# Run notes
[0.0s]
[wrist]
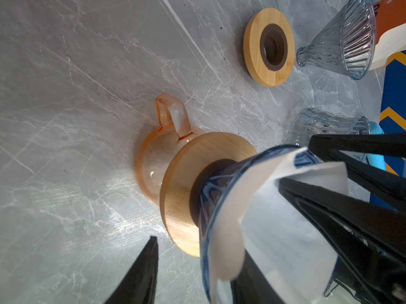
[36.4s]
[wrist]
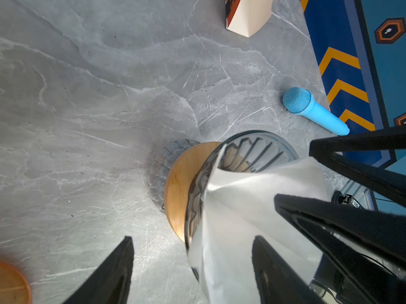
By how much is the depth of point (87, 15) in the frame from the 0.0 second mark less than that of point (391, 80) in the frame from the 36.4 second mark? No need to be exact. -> 25 centimeters
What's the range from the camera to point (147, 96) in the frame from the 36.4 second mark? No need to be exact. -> 24 centimeters
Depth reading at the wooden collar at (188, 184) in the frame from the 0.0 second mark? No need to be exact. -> 13 centimeters
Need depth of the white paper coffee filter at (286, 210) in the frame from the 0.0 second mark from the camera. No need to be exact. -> 13 centimeters
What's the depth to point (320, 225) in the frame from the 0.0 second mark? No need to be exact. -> 11 centimeters
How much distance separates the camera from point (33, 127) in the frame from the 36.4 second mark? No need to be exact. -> 18 centimeters
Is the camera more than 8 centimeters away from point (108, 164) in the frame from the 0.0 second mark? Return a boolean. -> True
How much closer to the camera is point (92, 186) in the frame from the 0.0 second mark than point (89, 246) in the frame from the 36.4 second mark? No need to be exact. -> 3 centimeters
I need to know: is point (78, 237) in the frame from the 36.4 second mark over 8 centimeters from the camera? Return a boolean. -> True
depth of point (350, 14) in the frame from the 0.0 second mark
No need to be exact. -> 27 centimeters
